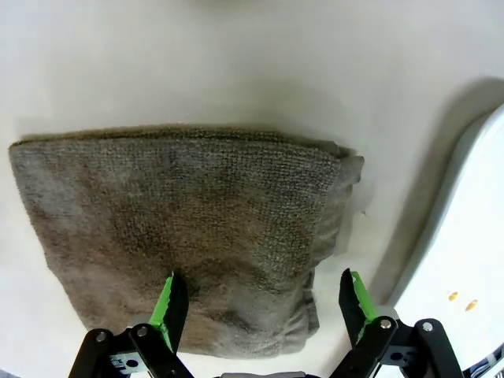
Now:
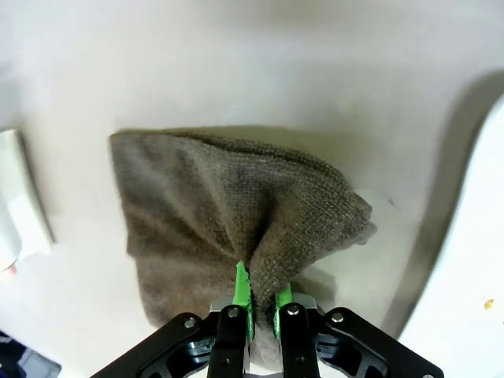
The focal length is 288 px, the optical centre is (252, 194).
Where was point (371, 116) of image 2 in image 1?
[355, 119]
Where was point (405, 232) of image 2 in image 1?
[379, 238]
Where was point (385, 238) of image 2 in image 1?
[358, 245]
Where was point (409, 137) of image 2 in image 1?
[394, 143]
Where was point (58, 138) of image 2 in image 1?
out of view
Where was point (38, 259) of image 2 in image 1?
out of view
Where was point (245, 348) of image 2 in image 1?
on the gripper
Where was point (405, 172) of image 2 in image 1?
[385, 180]
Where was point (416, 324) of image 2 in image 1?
hidden
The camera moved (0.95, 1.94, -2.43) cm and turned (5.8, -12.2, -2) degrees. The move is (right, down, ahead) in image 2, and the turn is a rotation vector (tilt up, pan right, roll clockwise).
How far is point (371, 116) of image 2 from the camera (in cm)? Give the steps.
Match in image 1: (355, 119)
Lens distortion: too large to triangulate
Estimated depth ≈ 12.7 cm
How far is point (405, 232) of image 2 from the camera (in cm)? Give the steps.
Match in image 1: (379, 238)
Lens distortion: too large to triangulate
Estimated depth ≈ 15.2 cm
